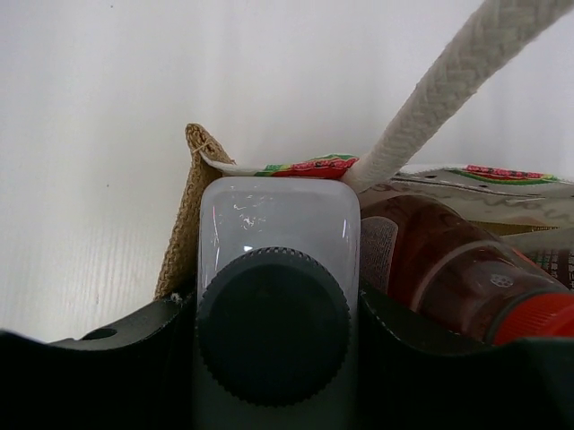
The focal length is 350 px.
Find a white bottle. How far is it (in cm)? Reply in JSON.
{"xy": [275, 340], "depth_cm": 8.3}
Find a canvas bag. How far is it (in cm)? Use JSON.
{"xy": [518, 201], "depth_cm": 13.3}
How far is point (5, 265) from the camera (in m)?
0.249
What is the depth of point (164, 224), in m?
0.252
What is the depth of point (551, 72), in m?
0.262
